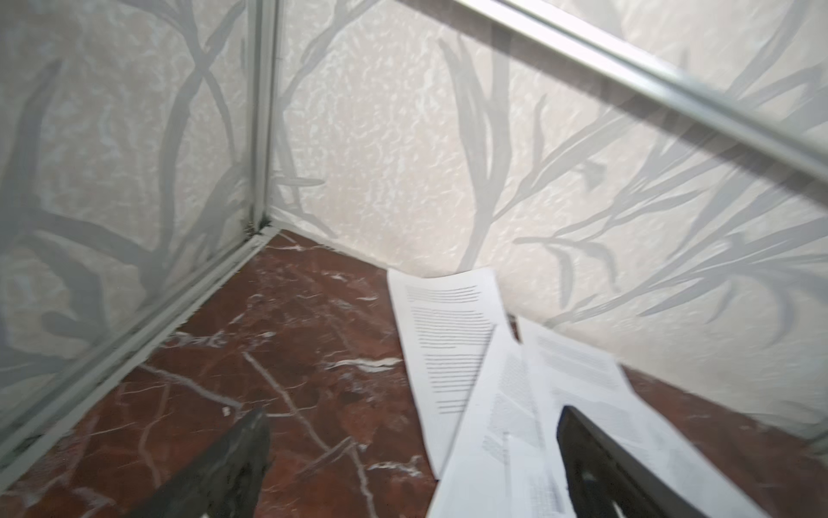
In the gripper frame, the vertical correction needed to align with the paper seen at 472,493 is 25 cm down.
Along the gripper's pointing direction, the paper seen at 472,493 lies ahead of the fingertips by 10 cm.
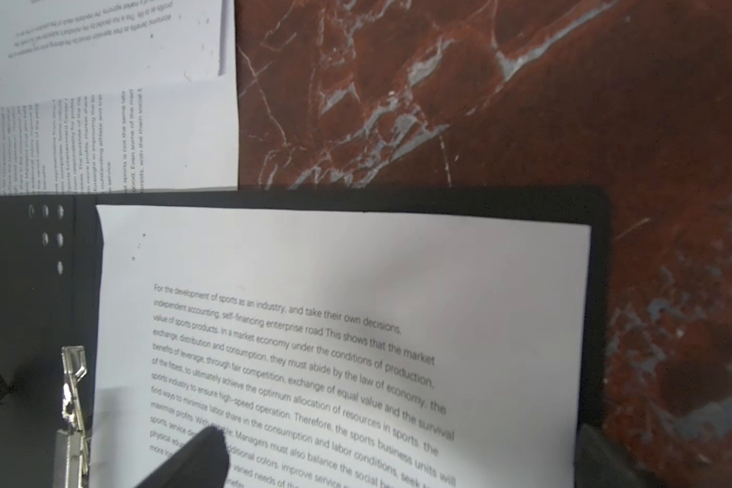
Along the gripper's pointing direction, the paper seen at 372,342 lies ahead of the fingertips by 3 cm.
